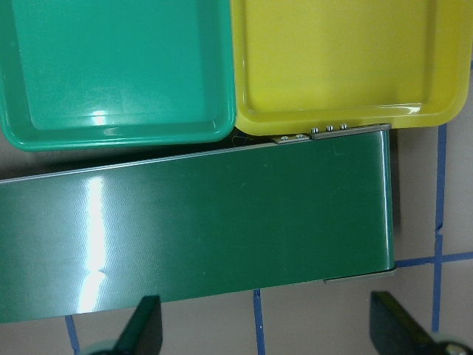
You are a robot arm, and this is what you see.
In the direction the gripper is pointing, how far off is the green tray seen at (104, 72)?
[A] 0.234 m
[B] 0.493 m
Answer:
A
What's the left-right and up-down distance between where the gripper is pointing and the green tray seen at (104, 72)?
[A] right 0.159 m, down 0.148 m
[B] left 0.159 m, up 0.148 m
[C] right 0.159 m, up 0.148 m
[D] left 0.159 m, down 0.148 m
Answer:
B
